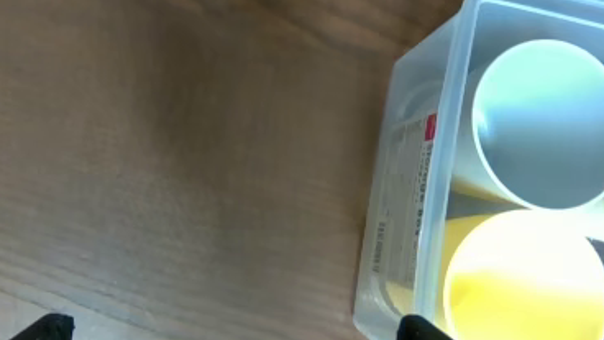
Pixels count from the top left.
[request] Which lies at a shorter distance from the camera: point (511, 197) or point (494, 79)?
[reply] point (511, 197)
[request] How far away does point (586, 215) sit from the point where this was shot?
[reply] 10.7 in
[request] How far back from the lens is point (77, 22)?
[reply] 11.0 in
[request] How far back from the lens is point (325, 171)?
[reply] 12.3 in
